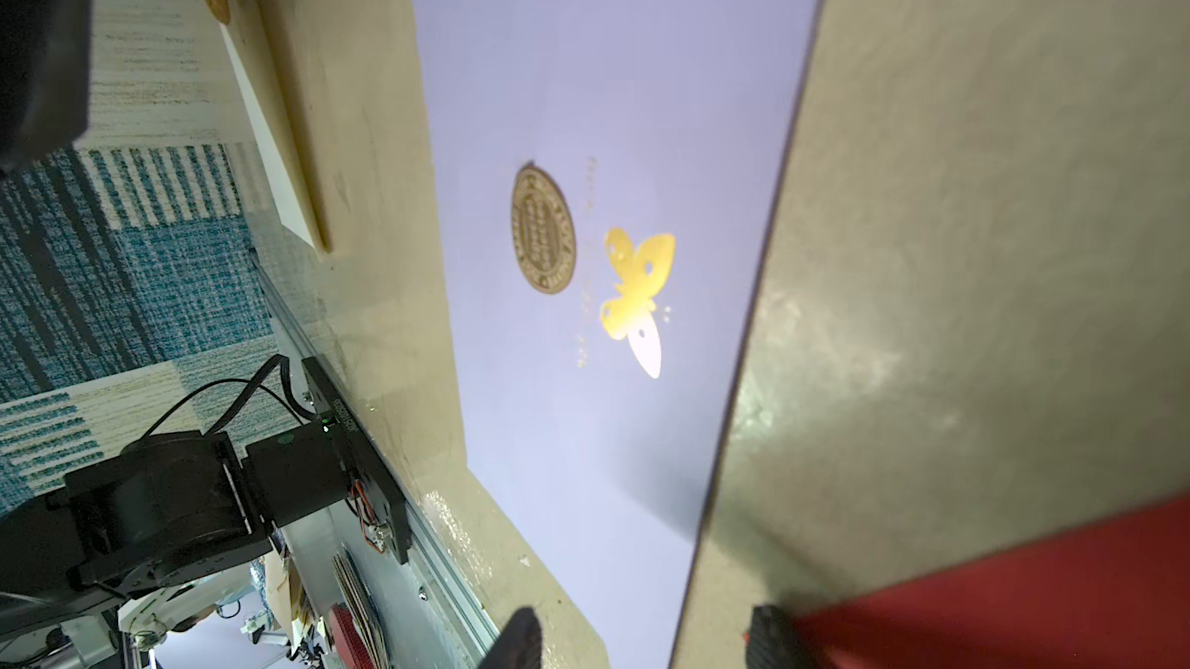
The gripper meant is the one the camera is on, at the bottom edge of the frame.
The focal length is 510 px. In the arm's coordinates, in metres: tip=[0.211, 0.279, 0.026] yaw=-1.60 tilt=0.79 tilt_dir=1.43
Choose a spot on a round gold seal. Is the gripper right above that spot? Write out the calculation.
Round gold seal: pixel (544, 242)
Spot straight below the gripper: (710, 589)
Offset right in the picture ~ -0.049 m
Offset up in the picture ~ 0.062 m
Picture right, in the arm's axes = (cos(yaw), sin(yaw)) = (cos(-1.60), sin(-1.60)) = (-0.029, -1.000)
Picture up, in the arm's axes = (-sin(yaw), cos(yaw)) = (1.000, -0.029)
Move = offset right * picture right + offset up * picture up = -0.049 * (-0.029, -1.000) + 0.062 * (1.000, -0.029) = (0.063, 0.047) m
New position = tip + move = (0.211, 0.279) + (0.063, 0.047) = (0.274, 0.326) m
Length of the move = sqrt(0.063**2 + 0.047**2) = 0.079 m
Lined up (within 0.02 m)? 0.079 >= 0.02, so no
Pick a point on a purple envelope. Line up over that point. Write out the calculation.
Purple envelope: pixel (615, 38)
Spot straight below the gripper: (710, 589)
Offset right in the picture ~ -0.021 m
Offset up in the picture ~ 0.096 m
Picture right, in the arm's axes = (cos(yaw), sin(yaw)) = (cos(-1.60), sin(-1.60)) = (-0.029, -1.000)
Picture up, in the arm's axes = (-sin(yaw), cos(yaw)) = (1.000, -0.029)
Move = offset right * picture right + offset up * picture up = -0.021 * (-0.029, -1.000) + 0.096 * (1.000, -0.029) = (0.097, 0.018) m
New position = tip + move = (0.211, 0.279) + (0.097, 0.018) = (0.308, 0.297) m
Length of the move = sqrt(0.097**2 + 0.018**2) = 0.099 m
Lined up to begin with (within 0.02 m)? 0.099 >= 0.02, so no
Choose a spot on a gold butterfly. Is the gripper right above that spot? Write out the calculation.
Gold butterfly: pixel (645, 264)
Spot straight below the gripper: (710, 589)
Offset right in the picture ~ -0.016 m
Offset up in the picture ~ 0.063 m
Picture right, in the arm's axes = (cos(yaw), sin(yaw)) = (cos(-1.60), sin(-1.60)) = (-0.029, -1.000)
Picture up, in the arm's axes = (-sin(yaw), cos(yaw)) = (1.000, -0.029)
Move = offset right * picture right + offset up * picture up = -0.016 * (-0.029, -1.000) + 0.063 * (1.000, -0.029) = (0.063, 0.014) m
New position = tip + move = (0.211, 0.279) + (0.063, 0.014) = (0.274, 0.293) m
Length of the move = sqrt(0.063**2 + 0.014**2) = 0.065 m
Lined up (within 0.02 m)? 0.065 >= 0.02, so no
